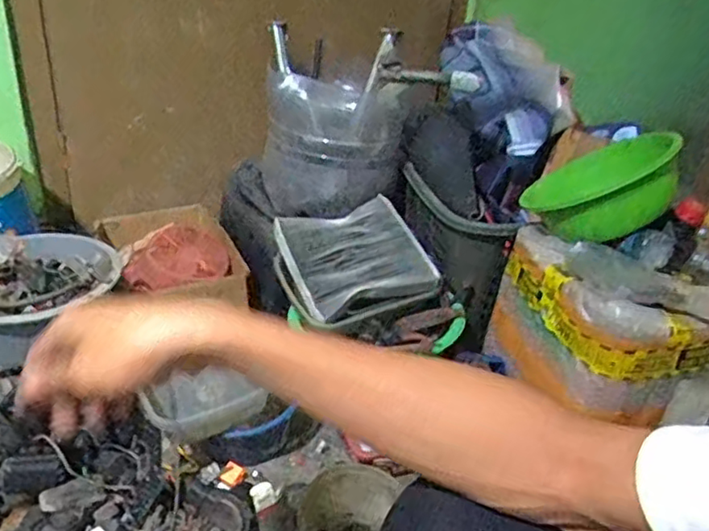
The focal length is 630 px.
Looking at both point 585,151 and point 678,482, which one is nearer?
point 678,482

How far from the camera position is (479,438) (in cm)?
36.1

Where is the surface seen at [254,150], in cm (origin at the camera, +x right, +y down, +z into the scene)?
(-18.9, -21.6, 119.3)

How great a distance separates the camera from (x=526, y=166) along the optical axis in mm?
1131

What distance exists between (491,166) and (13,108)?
2.688ft

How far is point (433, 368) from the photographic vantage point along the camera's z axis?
14.68 inches

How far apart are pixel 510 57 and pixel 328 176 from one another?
0.41 m

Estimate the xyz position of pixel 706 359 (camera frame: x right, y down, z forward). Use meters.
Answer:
(0.459, 0.122, 0.827)

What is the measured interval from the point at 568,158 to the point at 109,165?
2.800ft

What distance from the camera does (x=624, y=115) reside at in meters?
1.53

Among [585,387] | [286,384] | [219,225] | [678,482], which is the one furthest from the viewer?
[219,225]

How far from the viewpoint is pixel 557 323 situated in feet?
2.84

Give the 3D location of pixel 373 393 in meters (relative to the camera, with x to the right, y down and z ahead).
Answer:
(0.011, 0.073, 0.362)

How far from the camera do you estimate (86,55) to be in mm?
1066

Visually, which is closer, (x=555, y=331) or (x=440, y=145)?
(x=555, y=331)

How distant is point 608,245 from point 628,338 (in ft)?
0.54

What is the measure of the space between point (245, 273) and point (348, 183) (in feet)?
0.78

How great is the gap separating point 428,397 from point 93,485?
2.063ft

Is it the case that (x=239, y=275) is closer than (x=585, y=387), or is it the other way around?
(x=585, y=387)

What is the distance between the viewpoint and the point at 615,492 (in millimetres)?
343

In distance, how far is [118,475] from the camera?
2.806 ft

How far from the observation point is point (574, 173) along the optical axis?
3.321 ft

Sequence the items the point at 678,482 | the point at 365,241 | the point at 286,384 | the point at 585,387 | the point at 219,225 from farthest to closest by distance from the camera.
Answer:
the point at 219,225, the point at 365,241, the point at 585,387, the point at 286,384, the point at 678,482
